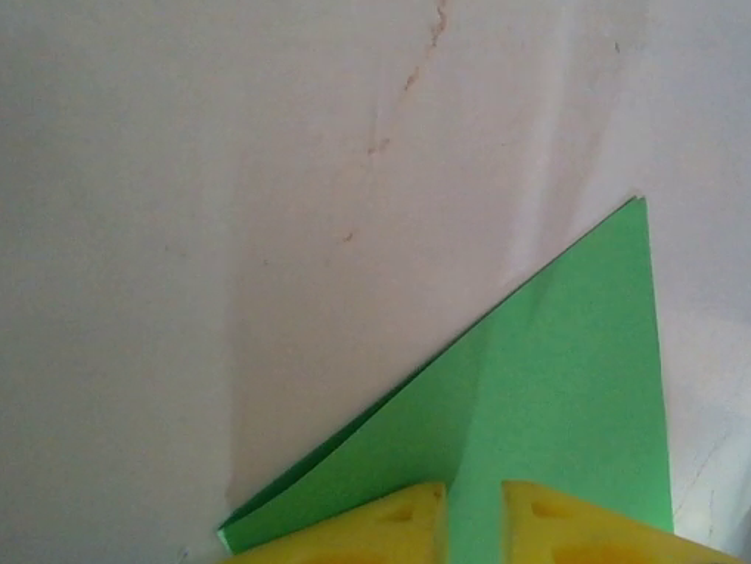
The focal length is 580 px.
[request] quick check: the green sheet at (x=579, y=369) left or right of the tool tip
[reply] right
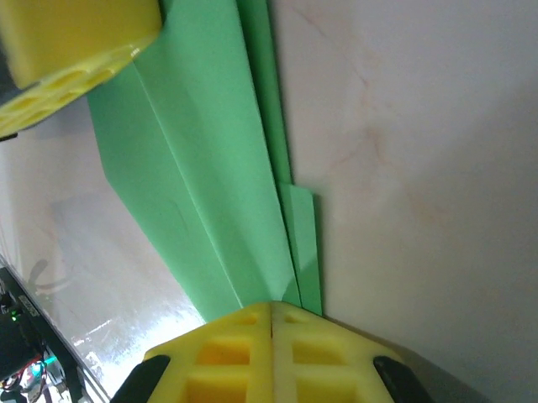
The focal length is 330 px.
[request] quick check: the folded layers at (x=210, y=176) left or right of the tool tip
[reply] left
